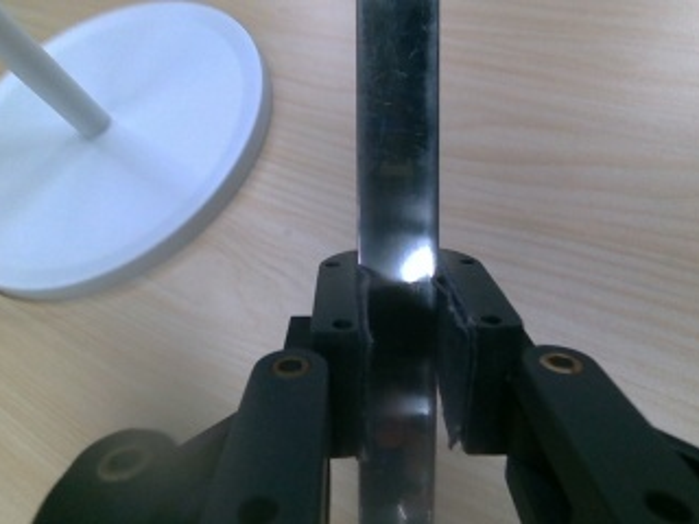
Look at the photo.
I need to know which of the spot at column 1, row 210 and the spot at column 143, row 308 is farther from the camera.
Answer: The spot at column 1, row 210
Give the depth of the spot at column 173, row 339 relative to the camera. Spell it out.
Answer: Twenty-two centimetres
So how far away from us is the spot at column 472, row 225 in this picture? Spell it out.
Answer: Twenty-one centimetres
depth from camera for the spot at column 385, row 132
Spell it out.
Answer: Nine centimetres
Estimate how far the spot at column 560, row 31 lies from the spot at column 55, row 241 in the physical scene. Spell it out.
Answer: Twenty-eight centimetres
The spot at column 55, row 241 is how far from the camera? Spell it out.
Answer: Twenty-four centimetres
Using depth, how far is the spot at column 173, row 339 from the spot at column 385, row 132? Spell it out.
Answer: Sixteen centimetres
